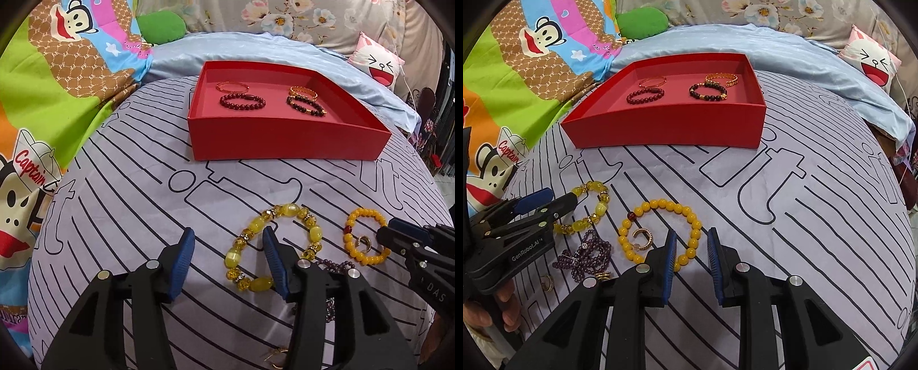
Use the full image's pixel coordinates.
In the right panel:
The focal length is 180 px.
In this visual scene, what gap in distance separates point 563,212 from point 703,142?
0.153m

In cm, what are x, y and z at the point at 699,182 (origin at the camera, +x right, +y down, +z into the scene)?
(0.7, -0.8, 15.4)

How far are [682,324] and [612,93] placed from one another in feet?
1.123

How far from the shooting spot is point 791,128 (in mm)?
183

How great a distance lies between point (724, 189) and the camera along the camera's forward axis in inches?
5.82

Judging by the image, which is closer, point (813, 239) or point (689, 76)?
point (813, 239)

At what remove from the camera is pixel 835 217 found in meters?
0.116

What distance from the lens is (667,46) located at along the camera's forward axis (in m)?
0.409

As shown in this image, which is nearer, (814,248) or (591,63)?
(814,248)

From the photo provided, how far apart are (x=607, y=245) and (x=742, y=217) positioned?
0.360 feet

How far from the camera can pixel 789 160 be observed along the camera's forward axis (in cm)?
15.7

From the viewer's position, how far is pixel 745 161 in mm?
161

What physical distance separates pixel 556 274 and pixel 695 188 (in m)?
0.159

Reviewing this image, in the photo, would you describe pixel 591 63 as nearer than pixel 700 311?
No

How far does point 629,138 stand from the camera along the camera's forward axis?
181mm

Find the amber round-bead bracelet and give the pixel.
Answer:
(659,230)

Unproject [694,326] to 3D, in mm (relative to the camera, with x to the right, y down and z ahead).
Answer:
(2, 90, 92)

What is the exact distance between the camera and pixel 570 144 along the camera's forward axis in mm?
225
